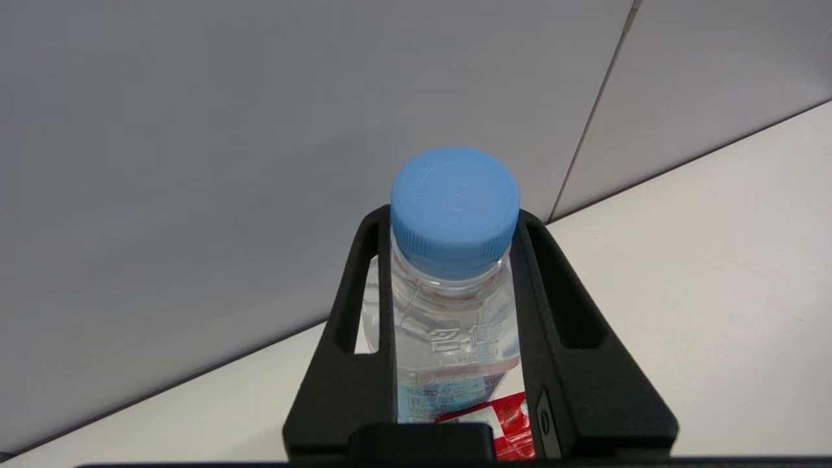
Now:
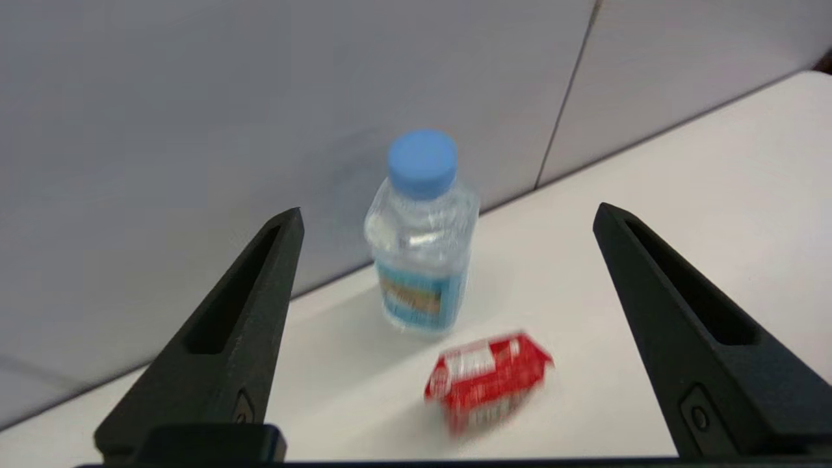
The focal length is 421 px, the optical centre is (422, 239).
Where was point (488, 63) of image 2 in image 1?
[508, 67]
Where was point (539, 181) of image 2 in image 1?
[555, 212]
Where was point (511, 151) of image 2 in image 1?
[526, 176]
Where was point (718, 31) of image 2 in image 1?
[755, 51]
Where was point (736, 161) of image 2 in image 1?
[770, 195]
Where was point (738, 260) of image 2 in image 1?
[785, 307]
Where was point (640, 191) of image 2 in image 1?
[666, 226]
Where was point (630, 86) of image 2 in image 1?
[659, 107]
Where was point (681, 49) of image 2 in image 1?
[716, 69]
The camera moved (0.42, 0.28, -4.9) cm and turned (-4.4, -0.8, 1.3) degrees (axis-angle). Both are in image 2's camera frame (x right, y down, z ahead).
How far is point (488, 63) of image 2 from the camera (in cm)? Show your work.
Same point in image 1: (508, 67)
Lens distortion: small
With the camera's turn undone = (508, 67) rotated by (4.4, 0.8, -1.3) degrees = (513, 25)
Disparity in y = 25 - 63 = -38 px
Pixels from centre = 25 - 239 = -214 px
Depth = (focal length · move down - pixels from centre · move ahead) / disparity = (421 · 0.28 - (-214) · (-4.9)) / (-38) = (117.88 - 1048.6) / (-38) = -930.72 / (-38) = 24.5 cm
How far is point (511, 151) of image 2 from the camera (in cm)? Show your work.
Same point in image 1: (526, 176)
Lens distortion: small
With the camera's turn undone = (526, 176) rotated by (4.4, 0.8, -1.3) degrees = (532, 140)
Disparity in x = 532 - 511 = 21 px
Pixels from centre = 532 - 422 = 110 px
Depth = (focal length · move right - pixels from centre · move ahead) / disparity = (421 · 0.42 - 110 · (-4.9)) / 21 = (176.82 - (-539)) / 21 = 715.82 / 21 = 34.1 cm
